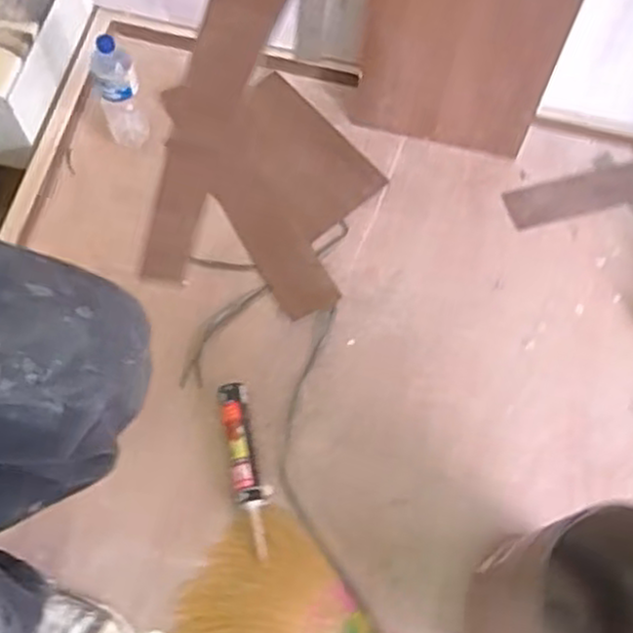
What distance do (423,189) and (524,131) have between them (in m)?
0.226

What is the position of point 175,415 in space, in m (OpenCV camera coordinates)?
(-0.244, 0.171, 1.285)

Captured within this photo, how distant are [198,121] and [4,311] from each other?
3.236 feet

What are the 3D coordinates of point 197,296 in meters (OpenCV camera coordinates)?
(-0.222, -0.036, 1.397)

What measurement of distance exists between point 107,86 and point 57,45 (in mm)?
183

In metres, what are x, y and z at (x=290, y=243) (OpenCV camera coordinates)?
(-0.050, -0.140, 1.425)

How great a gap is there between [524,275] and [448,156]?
0.294 meters

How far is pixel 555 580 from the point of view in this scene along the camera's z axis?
46.34 inches

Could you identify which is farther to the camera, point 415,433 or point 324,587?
point 415,433

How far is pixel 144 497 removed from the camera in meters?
1.197

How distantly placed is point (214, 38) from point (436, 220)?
94.9cm

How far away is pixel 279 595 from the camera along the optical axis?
117.5 cm

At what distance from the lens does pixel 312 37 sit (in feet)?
4.815

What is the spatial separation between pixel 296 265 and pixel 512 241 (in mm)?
430

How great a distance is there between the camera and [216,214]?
4.780 feet

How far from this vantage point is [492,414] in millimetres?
1307

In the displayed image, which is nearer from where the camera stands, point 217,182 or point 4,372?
point 4,372

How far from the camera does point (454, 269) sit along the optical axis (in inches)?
55.99

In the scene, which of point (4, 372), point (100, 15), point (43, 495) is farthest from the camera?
point (100, 15)

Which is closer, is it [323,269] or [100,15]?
[323,269]

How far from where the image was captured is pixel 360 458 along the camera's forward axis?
1.271 metres

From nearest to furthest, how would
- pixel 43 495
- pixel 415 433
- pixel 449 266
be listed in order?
pixel 43 495, pixel 415 433, pixel 449 266

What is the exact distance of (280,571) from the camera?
3.909 ft
